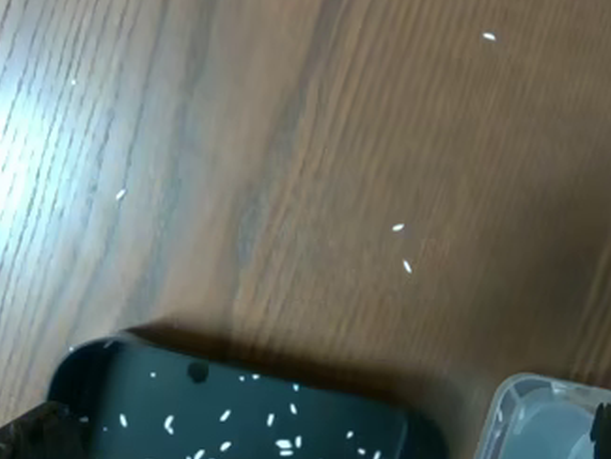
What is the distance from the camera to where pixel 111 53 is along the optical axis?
297 mm

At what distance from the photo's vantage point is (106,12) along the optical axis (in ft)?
0.969

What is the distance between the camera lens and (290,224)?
314mm

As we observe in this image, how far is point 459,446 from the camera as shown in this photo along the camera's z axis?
0.336 meters

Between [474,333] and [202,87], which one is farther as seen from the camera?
[474,333]

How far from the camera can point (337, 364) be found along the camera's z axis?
323 mm

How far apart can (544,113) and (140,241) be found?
223 millimetres

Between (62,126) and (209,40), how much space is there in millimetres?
82

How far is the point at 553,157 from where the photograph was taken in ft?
1.075

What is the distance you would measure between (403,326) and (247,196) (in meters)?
0.107

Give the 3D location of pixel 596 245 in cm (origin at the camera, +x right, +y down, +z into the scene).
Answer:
(16.4, 0.9, 33.5)

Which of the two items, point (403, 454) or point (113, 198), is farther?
point (403, 454)

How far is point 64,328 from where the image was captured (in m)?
0.306

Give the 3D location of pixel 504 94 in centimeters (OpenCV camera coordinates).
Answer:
(10.7, -7.2, 32.1)

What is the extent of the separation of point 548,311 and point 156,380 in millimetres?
213

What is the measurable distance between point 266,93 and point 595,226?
0.642 ft

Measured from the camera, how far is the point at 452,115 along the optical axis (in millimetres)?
319

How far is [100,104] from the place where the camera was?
29.9 cm

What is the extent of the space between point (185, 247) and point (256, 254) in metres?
0.036

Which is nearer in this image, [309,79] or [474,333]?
[309,79]

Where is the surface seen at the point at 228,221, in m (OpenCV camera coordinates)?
(-0.038, -0.004, 0.310)
